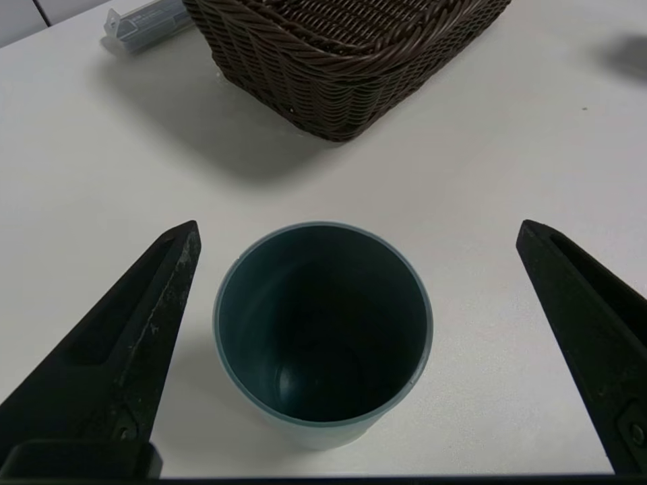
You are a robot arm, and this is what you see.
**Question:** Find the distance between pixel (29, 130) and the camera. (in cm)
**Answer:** roughly 32.8 cm

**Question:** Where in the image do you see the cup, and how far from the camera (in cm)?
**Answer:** (324, 323), 23.2 cm

